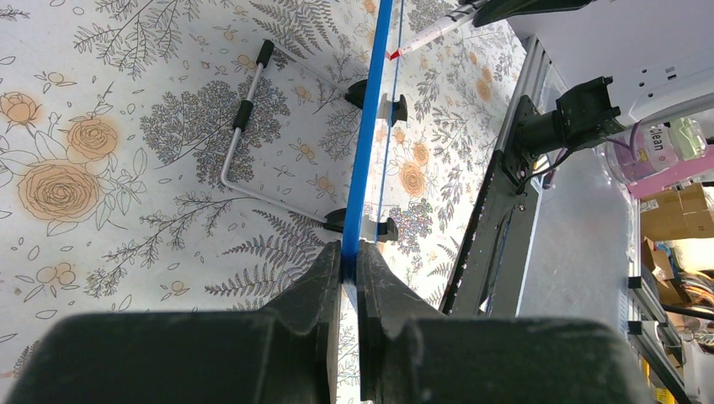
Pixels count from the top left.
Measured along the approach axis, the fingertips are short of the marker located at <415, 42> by 0.14 metres.
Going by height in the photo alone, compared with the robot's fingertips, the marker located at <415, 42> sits higher.
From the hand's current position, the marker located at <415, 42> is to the right.
